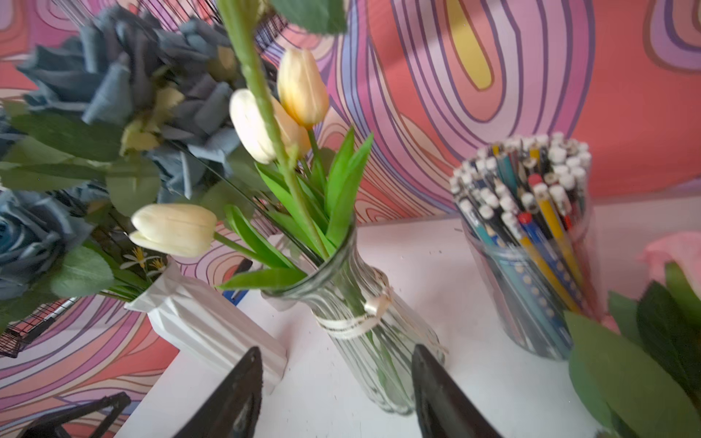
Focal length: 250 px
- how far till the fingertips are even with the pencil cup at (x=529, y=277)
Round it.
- 9 centimetres or so.
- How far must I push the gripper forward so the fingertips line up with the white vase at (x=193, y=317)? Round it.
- That'd be 18 centimetres.
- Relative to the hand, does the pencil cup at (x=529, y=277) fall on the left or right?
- Looks like right.
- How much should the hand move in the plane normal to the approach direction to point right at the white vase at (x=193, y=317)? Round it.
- Shift 20 centimetres to the left and 17 centimetres down.
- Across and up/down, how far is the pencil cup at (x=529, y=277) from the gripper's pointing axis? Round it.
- To line the gripper up with the pencil cup at (x=529, y=277) in its own frame, it should move 15 centimetres to the right and 4 centimetres down.
